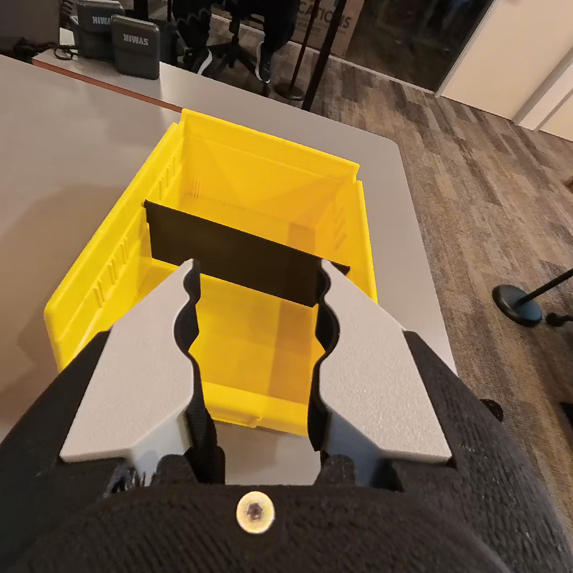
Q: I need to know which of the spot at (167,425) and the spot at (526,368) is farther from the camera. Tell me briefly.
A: The more distant is the spot at (526,368).
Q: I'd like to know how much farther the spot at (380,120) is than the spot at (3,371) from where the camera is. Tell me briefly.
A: by 2.552 metres
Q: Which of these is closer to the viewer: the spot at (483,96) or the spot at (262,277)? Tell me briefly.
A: The spot at (262,277) is closer to the camera.
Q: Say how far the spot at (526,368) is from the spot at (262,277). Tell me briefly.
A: It comes to 1.599 metres.
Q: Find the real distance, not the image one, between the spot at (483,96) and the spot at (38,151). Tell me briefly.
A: approx 4.471 metres
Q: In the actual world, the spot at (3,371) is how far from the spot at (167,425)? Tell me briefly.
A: About 0.260 metres.
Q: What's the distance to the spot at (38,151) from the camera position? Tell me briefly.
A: Looks like 0.382 metres.
